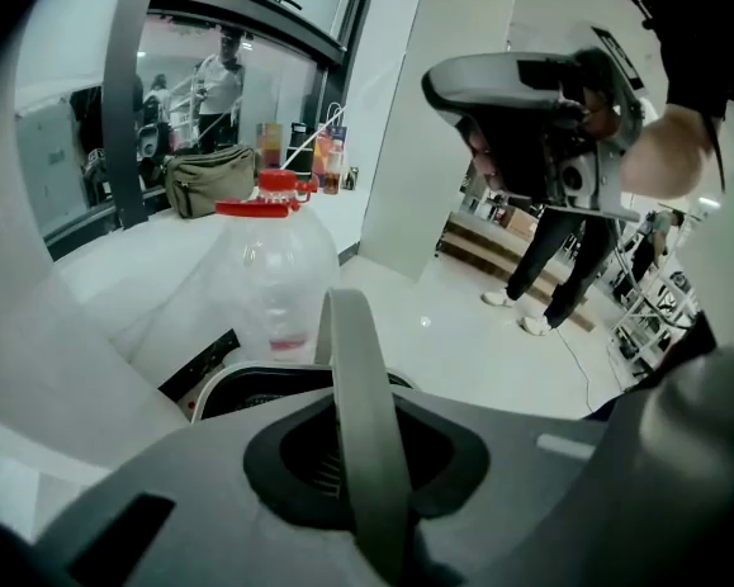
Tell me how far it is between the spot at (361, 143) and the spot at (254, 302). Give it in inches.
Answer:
37.0in
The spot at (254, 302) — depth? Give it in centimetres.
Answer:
28.8cm
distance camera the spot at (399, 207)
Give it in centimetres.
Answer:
93.2cm
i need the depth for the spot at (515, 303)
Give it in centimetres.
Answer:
118.2cm
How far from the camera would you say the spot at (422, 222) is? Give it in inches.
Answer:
36.5in
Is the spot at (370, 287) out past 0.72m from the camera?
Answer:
yep
